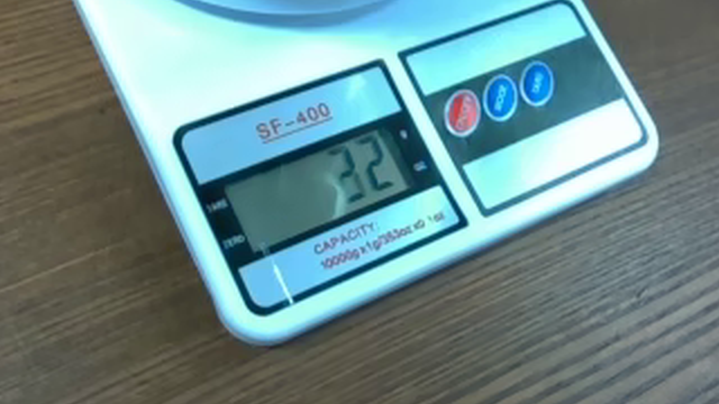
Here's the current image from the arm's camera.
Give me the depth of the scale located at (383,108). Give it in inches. Approx. 8.4 inches.
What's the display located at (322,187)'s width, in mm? Approx. 19 millimetres.
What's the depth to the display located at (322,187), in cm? Approx. 20.2 centimetres.
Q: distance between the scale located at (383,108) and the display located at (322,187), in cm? Approx. 3.2 centimetres.
